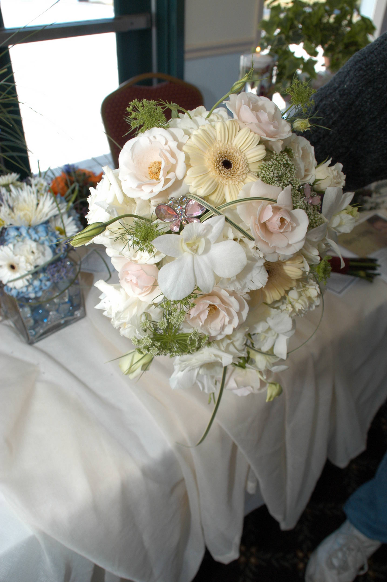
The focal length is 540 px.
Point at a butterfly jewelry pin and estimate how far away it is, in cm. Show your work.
Pixel: (180, 212)
Endpoints: (156, 215), (205, 208)
Size in the image = √((205 - 156)² + (215 - 208)²) = 49 px
True size ≈ 5.1 cm
Distance from the camera = focal length × true size / size in the image = 540 × 5.1 / 49 = 56.2 cm
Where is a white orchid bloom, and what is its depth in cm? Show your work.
Pixel: (197, 259)
Endpoints: (159, 279), (233, 240)
Size in the image = √((233 - 159)² + (279 - 240)²) = 84 px
True size ≈ 8.0 cm
Distance from the camera = focal length × true size / size in the image = 540 × 8.0 / 84 = 51.4 cm
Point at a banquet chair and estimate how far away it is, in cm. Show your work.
Pixel: (142, 92)
Endpoints: (104, 125), (183, 81)
Size in the image = √((183 - 104)² + (125 - 81)²) = 90 px
True size ≈ 27.4 cm
Distance from the camera = focal length × true size / size in the image = 540 × 27.4 / 90 = 164.4 cm
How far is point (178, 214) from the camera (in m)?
0.558
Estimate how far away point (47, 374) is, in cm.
83.0
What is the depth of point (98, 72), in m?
2.122
